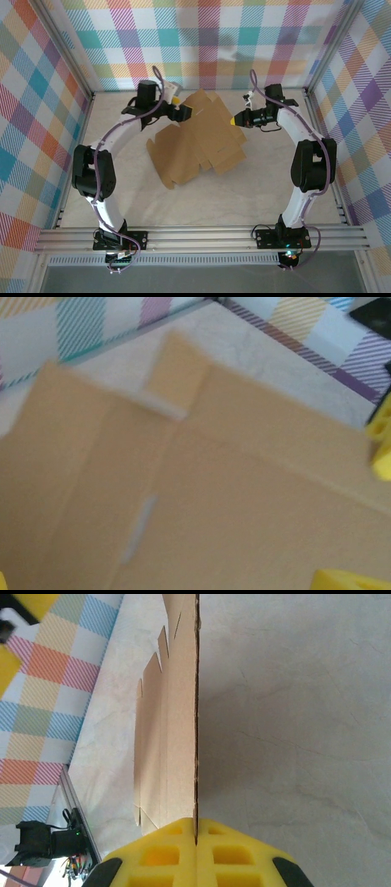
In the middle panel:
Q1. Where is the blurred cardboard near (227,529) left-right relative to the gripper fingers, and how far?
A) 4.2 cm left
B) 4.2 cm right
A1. B

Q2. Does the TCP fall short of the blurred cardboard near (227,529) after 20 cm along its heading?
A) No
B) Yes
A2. A

